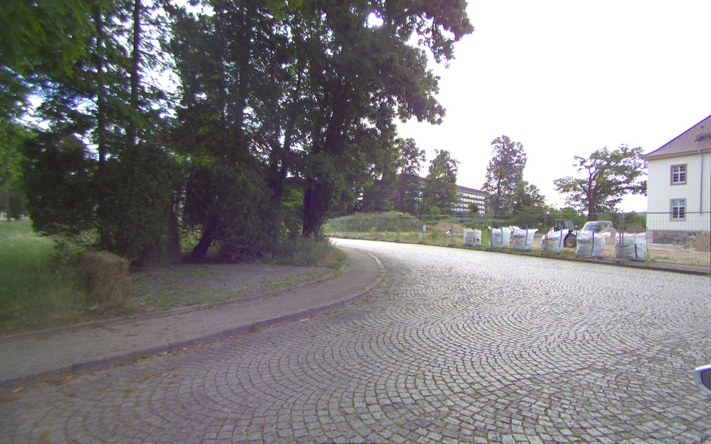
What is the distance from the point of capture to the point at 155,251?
996 cm

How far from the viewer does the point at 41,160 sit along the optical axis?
28.8ft

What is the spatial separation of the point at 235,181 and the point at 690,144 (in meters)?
50.2

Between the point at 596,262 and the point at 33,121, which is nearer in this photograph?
the point at 33,121

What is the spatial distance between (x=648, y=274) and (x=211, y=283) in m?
12.4

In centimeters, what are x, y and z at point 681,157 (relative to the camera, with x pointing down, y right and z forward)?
(-724, 3641, 4103)

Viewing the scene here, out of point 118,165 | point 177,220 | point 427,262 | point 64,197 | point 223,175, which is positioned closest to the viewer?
point 64,197

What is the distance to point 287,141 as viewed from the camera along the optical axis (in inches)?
773

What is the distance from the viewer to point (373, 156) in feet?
69.2

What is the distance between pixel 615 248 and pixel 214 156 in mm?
17296

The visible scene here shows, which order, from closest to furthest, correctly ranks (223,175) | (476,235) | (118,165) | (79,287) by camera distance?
1. (79,287)
2. (118,165)
3. (223,175)
4. (476,235)

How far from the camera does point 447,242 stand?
2441 centimetres

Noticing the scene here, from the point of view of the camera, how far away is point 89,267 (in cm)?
683

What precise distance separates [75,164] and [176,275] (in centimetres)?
369

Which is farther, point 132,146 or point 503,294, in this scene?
point 132,146

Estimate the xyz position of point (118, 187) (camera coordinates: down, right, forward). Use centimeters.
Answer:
(-87, -584, 888)

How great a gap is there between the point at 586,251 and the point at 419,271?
976 cm

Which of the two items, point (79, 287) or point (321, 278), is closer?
point (79, 287)

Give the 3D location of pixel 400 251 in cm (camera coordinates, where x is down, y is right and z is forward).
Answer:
(132, 216, 1868)

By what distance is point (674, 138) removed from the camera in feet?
141

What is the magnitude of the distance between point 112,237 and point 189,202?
341 centimetres

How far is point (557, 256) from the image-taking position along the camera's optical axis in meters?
17.0

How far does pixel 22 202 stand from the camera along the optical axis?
8.85m
